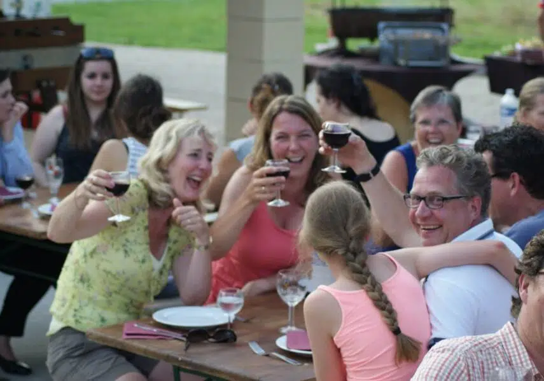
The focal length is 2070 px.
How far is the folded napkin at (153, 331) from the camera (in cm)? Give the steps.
Edges: (121, 335), (184, 337)
True size: about 22.0 cm
Size in pixels = sqrt((184 - 121)^2 + (337 - 335)^2) = 63 px
Depth = focal length * true size / size in pixels = 2070 * 22.0 / 63 = 722.9 cm
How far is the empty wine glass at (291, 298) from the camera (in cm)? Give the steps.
Edges: (289, 269), (295, 329)
True size: about 21.5 cm
Size in pixels = sqrt((295 - 289)^2 + (329 - 269)^2) = 60 px
Depth = focal length * true size / size in pixels = 2070 * 21.5 / 60 = 741.8 cm
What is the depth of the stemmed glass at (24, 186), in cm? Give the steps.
Edges: (25, 175), (25, 206)
True size: about 16.1 cm
Size in pixels = 206 - 175 = 31 px
Depth = focal length * true size / size in pixels = 2070 * 16.1 / 31 = 1075.1 cm
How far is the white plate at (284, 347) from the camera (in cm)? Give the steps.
Edges: (278, 337), (311, 356)
True size: about 12.7 cm
Size in pixels = sqrt((311 - 278)^2 + (356 - 337)^2) = 38 px
Depth = focal length * true size / size in pixels = 2070 * 12.7 / 38 = 691.8 cm
